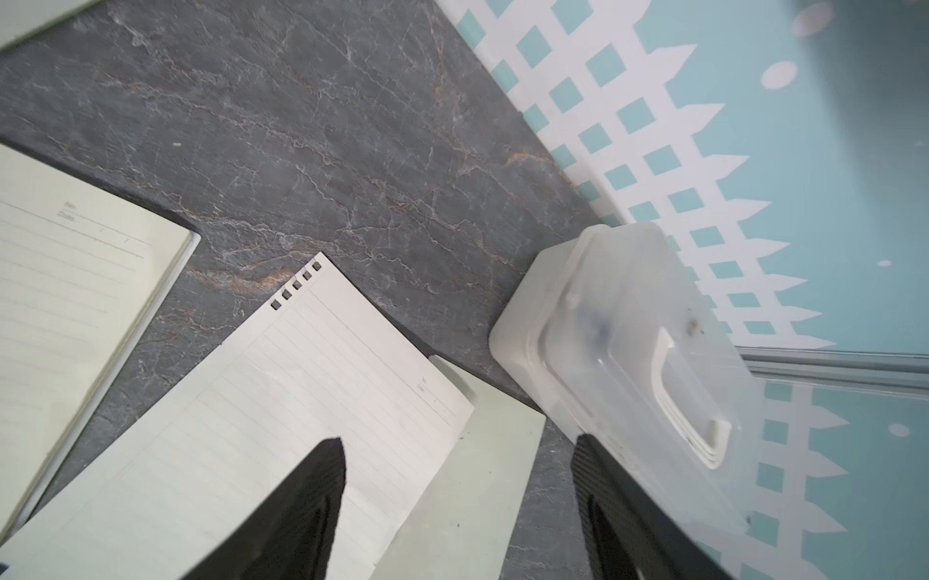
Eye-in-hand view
To reach the large lined page at (x=314, y=373), the hand has to go left.
The gripper's remaining advance to be level with the large lined page at (x=314, y=373) is 0.123 m.
